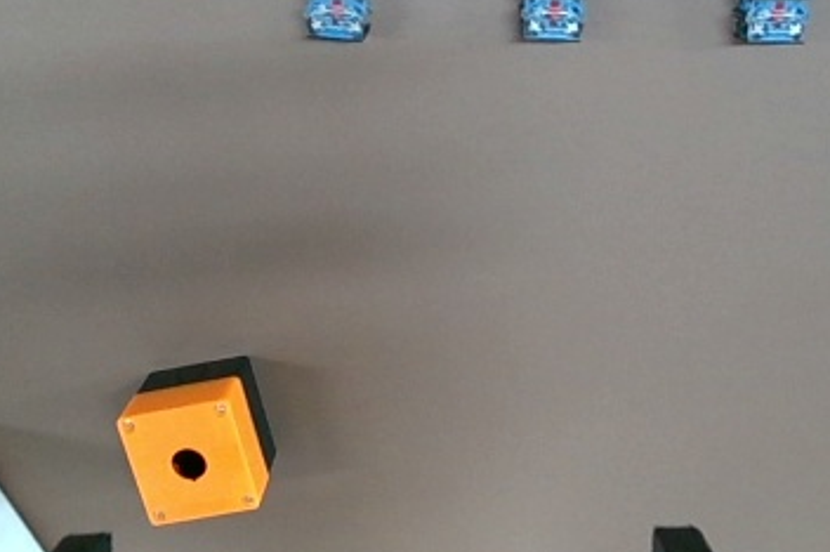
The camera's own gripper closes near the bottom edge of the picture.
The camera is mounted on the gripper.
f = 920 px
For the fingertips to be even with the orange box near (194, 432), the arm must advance 38 cm.
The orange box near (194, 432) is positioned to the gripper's left.
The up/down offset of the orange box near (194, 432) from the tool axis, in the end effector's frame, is 12 cm down.
